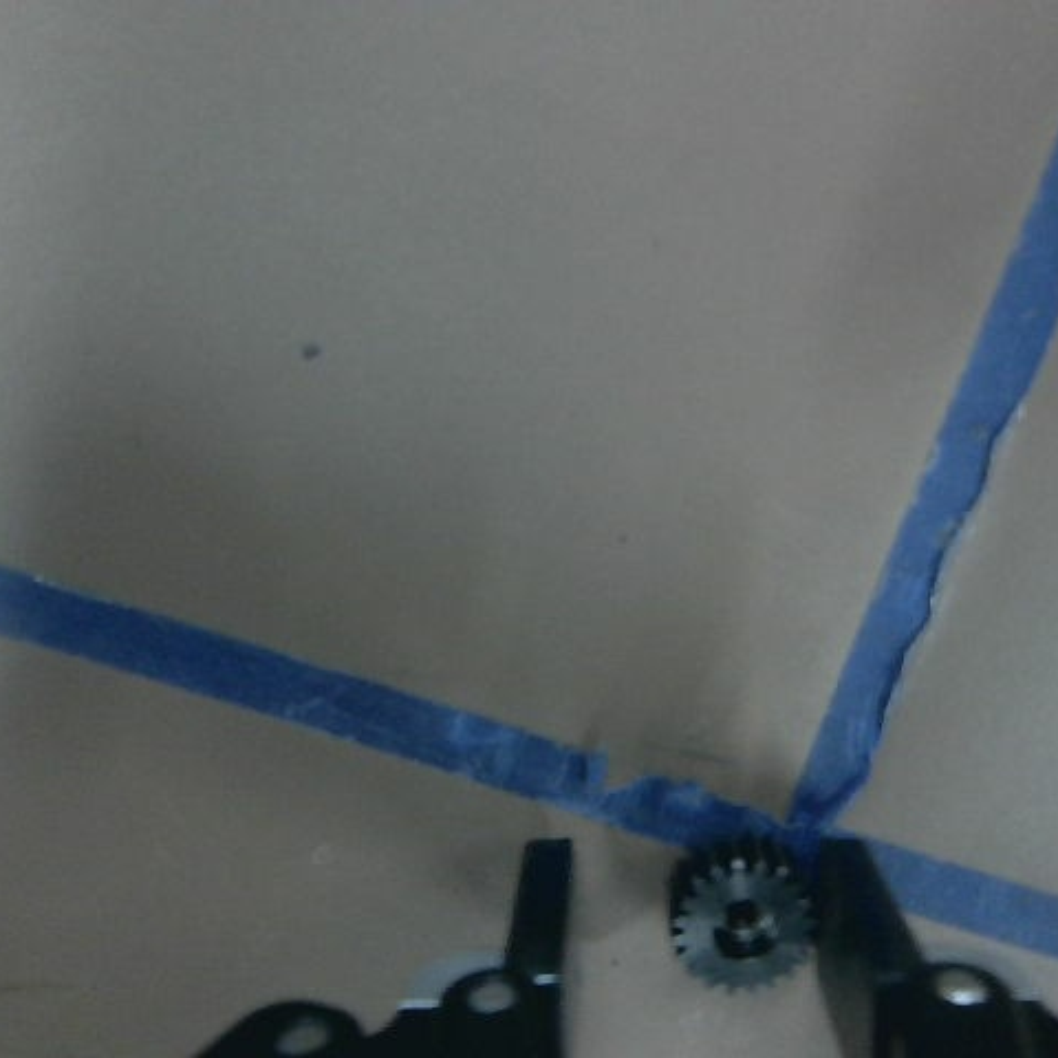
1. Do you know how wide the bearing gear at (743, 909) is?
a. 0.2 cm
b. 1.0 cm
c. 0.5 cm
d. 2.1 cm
d
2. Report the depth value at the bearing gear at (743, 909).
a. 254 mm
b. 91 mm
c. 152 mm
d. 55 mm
c
